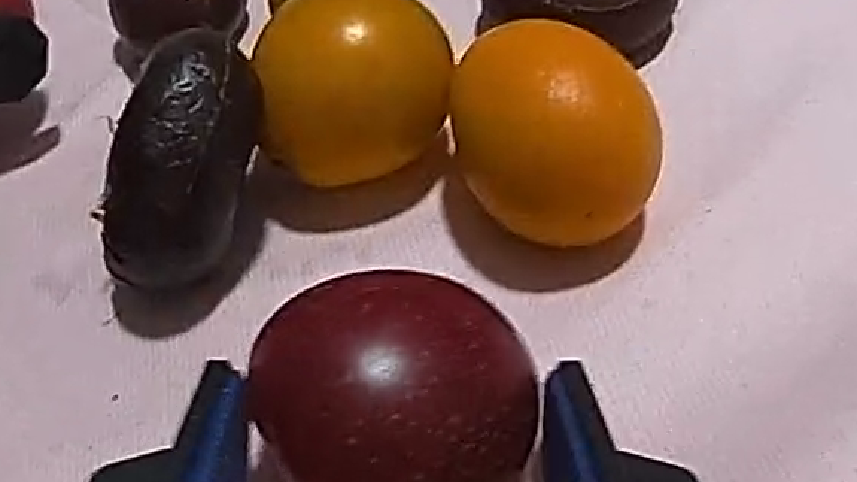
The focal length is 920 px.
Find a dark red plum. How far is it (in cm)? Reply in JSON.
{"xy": [394, 409], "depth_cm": 10.7}
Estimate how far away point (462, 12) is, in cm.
20.8
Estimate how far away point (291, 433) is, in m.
0.111
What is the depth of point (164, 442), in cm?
14.0
